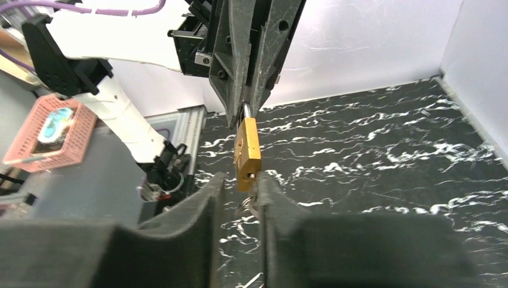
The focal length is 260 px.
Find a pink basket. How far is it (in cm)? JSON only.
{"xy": [69, 155], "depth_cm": 80.4}
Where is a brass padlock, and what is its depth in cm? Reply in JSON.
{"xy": [247, 151], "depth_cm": 14.5}
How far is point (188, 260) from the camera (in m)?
0.070
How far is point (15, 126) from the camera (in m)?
2.213
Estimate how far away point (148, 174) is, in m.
0.600
